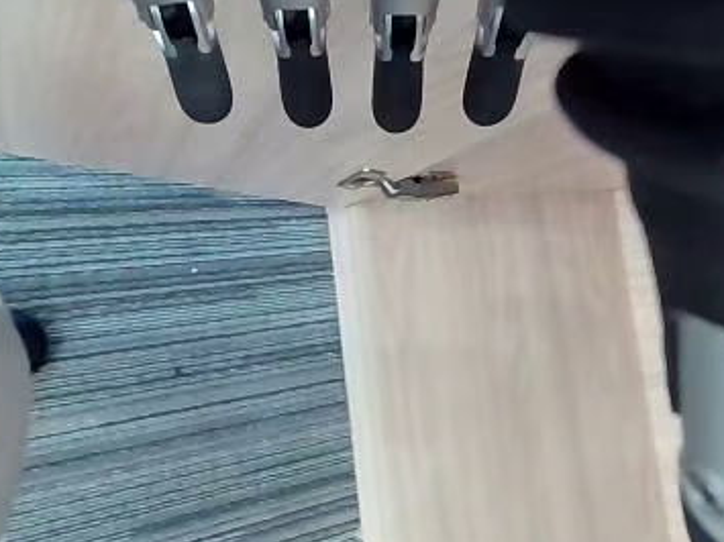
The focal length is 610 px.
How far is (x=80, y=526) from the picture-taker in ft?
1.82

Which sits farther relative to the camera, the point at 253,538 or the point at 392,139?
the point at 253,538

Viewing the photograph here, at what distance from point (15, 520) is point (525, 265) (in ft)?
1.78

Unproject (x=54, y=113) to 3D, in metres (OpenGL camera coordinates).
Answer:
(-0.203, 0.105, -0.408)

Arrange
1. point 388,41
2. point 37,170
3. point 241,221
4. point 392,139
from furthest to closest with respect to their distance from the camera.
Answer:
point 241,221
point 37,170
point 392,139
point 388,41

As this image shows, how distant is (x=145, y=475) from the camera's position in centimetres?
58.1

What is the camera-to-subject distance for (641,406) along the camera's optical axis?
740mm

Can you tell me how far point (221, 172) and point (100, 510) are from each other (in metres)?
0.31

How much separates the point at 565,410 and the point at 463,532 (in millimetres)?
175

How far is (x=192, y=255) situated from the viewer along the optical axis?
61.9 cm

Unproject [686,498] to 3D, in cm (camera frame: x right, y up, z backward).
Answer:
(3.3, -2.3, -6.4)

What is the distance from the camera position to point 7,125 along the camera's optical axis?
438 millimetres

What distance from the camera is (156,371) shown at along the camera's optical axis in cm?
59.4

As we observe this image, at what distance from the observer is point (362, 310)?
2.054 ft

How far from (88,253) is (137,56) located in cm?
31.0

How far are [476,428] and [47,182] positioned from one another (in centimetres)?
48.4

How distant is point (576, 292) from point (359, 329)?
0.893ft

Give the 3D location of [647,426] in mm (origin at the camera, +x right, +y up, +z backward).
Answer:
(342, -185, -742)

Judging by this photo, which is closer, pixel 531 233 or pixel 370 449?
pixel 370 449

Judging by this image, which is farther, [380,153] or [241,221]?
[241,221]

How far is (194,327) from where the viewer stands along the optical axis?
613 millimetres

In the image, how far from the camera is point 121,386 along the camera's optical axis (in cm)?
58.0

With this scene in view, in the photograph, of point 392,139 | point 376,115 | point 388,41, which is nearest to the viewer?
point 388,41
